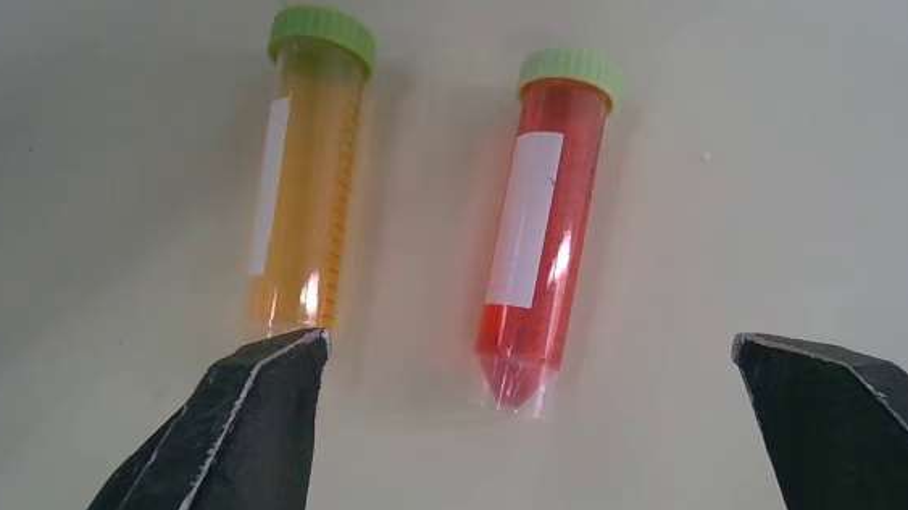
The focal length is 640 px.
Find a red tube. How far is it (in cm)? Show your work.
Position in the image: (523, 328)
Opposite edges: (506, 408), (570, 79)
Size in the image = √((570 - 506)² + (408 - 79)²) = 335 px
Physical size ≈ 11.0 cm
Depth = focal length · physical size / size in the image = 640 · 11.0 / 335 = 21.0 cm
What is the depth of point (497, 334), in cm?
19.5
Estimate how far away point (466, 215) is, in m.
0.22
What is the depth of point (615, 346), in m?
0.21
